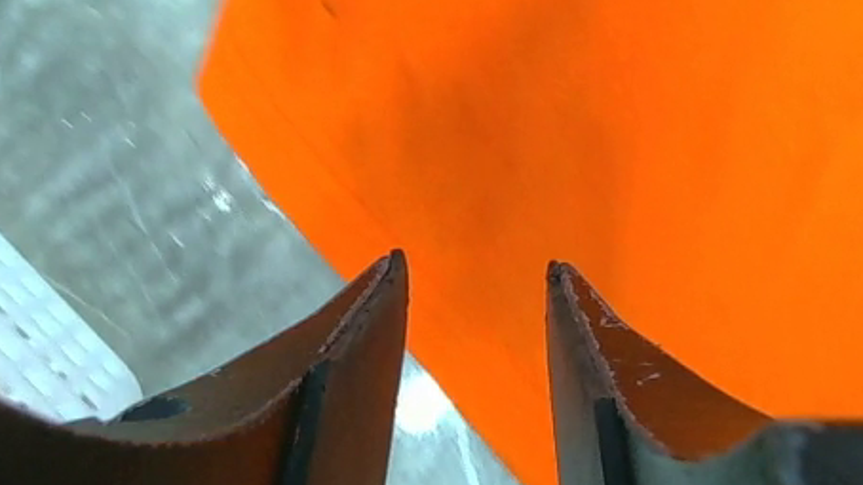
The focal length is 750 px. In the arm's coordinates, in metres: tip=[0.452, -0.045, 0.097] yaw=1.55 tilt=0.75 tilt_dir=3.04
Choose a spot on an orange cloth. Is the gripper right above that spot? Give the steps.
Orange cloth: at (725, 19)
Spot straight below the gripper: (466, 210)
Error right in the image ~ 0.079 m
Error up in the image ~ 0.060 m
Image right, in the arm's axes = (cos(yaw), sin(yaw)) = (cos(1.55), sin(1.55)) = (0.021, 1.000)
Image up, in the arm's axes = (-sin(yaw), cos(yaw)) = (-1.000, 0.021)
Move = error right * image right + error up * image up = 0.079 * (0.021, 1.000) + 0.060 * (-1.000, 0.021) = (-0.058, 0.080) m
Target = tip + move = (0.452, -0.045) + (-0.058, 0.080) = (0.394, 0.035) m
Distance to move = sqrt((-0.058)**2 + 0.080**2) = 0.099 m
Lined up (within 0.02 m)? 0.099 >= 0.02, so no
